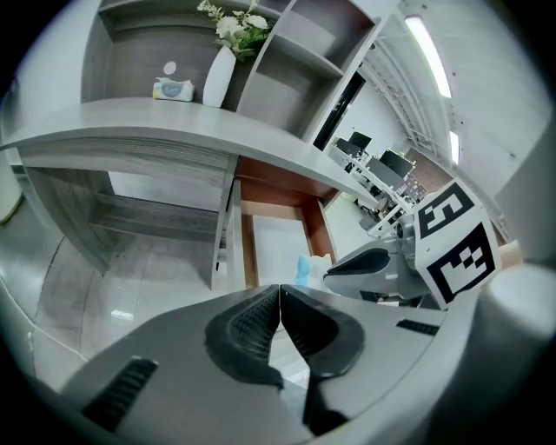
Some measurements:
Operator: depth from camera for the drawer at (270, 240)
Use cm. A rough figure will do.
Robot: Close to 23 cm.
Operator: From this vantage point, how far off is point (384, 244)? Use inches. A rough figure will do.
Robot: I'd say 6 in.
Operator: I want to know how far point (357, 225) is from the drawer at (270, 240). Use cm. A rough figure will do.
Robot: Around 218 cm.
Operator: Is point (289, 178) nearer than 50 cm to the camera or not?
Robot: yes
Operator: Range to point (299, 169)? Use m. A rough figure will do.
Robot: Roughly 0.15 m.
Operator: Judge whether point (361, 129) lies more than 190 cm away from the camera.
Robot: yes
